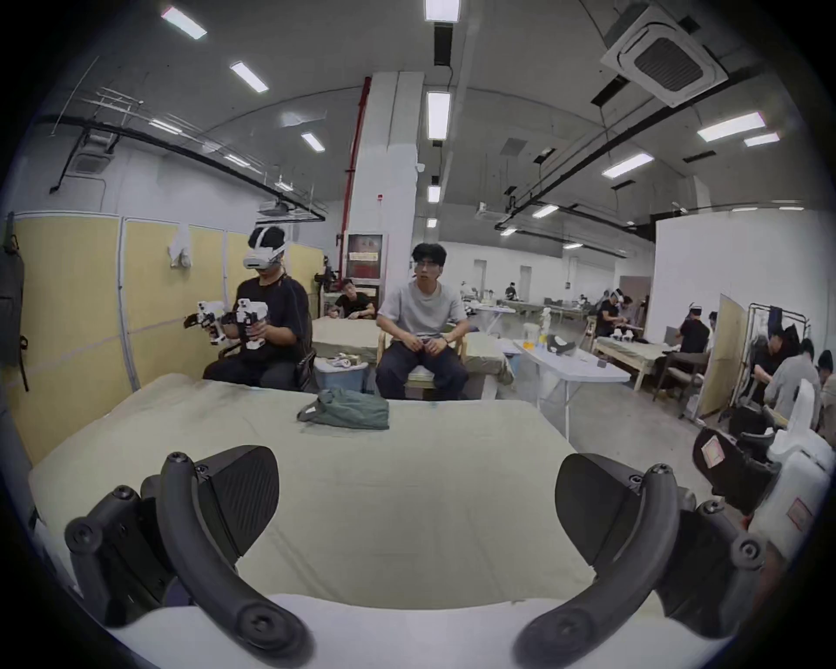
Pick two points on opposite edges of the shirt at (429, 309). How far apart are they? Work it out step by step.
Physical span ≈ 44.4 cm
Opposite edges: (390, 291), (451, 320)
Span in pixels = √((451 − 390)² + (320 − 291)²) = 68 px
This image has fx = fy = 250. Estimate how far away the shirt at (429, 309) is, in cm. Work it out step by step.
Distance = focal length × physical span ÷ span in pixels = 250 × 44.4 ÷ 68 = 163.2 cm
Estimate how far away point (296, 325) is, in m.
1.215
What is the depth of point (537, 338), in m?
1.231
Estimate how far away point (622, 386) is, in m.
2.537
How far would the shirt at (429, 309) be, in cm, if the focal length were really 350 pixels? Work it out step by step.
Distance = focal length × physical span ÷ span in pixels = 350 × 44.4 ÷ 68 = 228.5 cm
